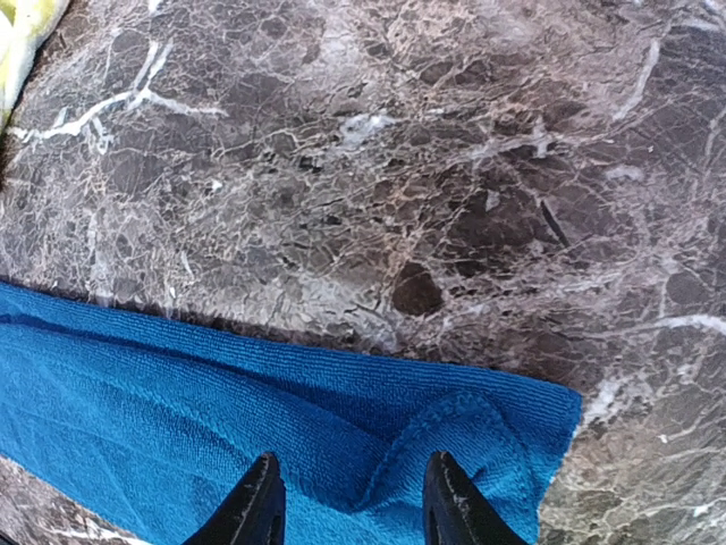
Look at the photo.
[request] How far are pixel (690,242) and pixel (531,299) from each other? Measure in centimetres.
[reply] 6.5 cm
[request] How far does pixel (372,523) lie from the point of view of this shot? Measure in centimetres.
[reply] 10.6 cm
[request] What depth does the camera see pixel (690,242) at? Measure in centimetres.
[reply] 9.9 cm
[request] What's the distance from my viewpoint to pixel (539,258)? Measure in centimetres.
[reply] 11.2 cm
